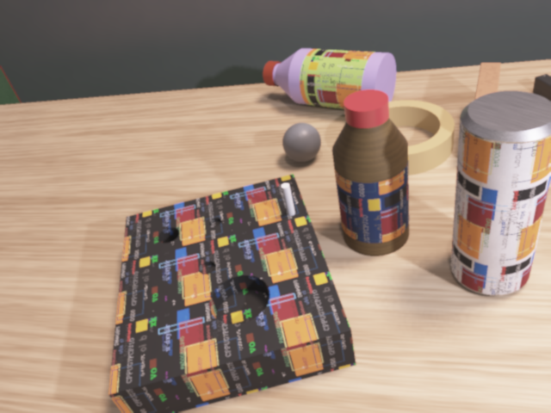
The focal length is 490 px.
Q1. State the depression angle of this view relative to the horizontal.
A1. 39°

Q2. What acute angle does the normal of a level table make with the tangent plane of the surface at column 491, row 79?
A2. 90°

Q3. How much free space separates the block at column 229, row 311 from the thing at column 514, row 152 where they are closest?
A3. 89 millimetres

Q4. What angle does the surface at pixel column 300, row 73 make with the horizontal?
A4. 56°

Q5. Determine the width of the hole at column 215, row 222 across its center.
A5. 10 millimetres

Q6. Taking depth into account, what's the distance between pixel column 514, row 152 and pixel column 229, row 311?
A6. 208 millimetres

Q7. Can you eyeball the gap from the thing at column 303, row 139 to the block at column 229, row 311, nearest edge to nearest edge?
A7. 58 millimetres

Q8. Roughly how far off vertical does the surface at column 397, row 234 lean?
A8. 1°

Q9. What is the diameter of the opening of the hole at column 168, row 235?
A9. 18 millimetres

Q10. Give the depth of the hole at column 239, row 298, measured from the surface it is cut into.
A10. 16 millimetres

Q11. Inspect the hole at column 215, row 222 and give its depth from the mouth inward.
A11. 4 millimetres

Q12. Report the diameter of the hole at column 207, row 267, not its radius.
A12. 13 millimetres

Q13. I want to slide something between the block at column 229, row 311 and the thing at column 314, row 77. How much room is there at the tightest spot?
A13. 152 millimetres

